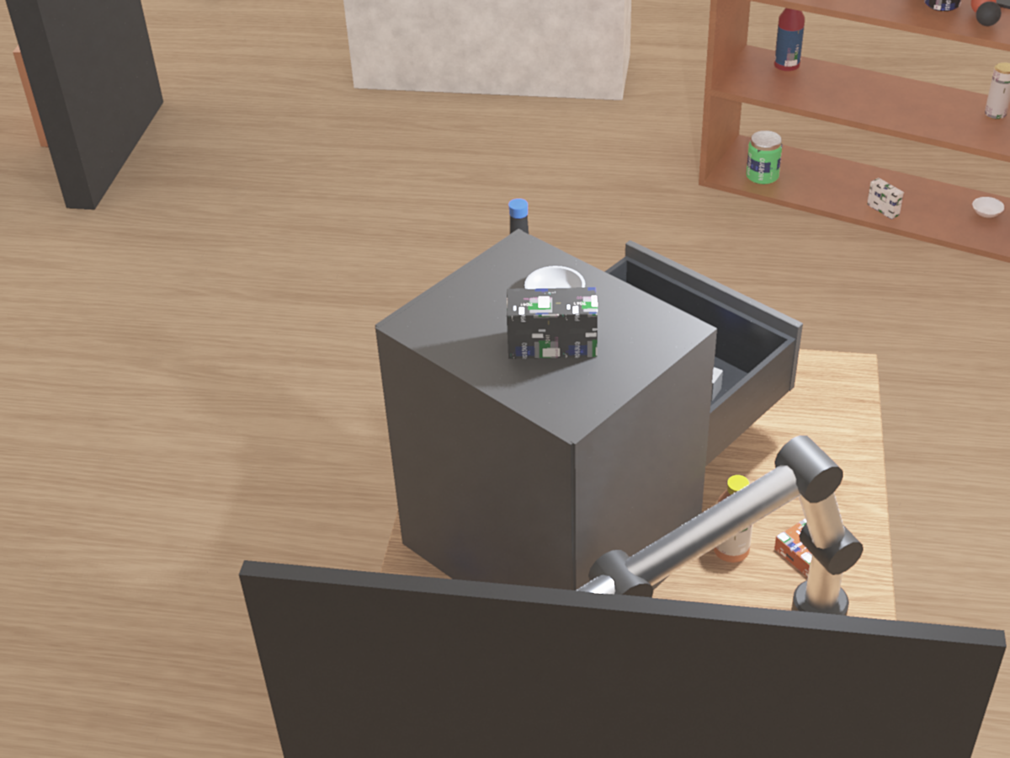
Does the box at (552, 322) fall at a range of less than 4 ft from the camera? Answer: No
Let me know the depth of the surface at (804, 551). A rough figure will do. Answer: Depth: 7 ft.
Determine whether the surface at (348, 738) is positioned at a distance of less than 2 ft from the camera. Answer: No
